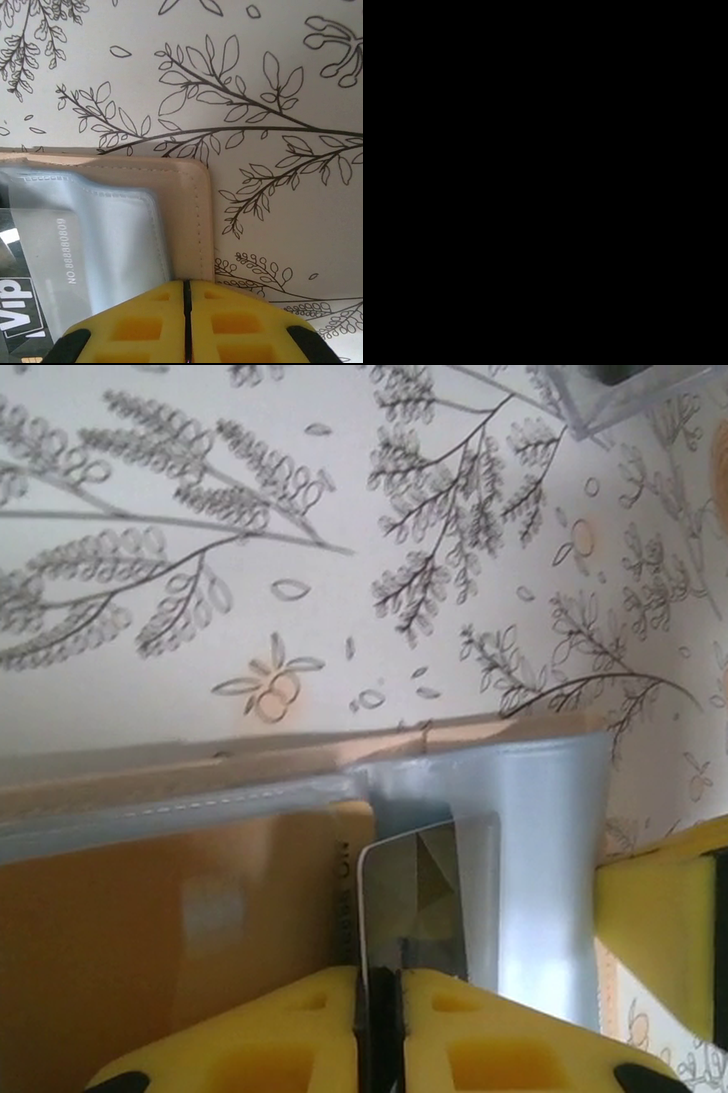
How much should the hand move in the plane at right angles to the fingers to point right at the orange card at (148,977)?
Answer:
3.0 centimetres to the left, 1.2 centimetres up
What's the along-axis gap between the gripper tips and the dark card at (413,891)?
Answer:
Approx. 1.7 centimetres
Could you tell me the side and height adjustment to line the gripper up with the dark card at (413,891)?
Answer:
0.6 centimetres to the right, 0.6 centimetres up
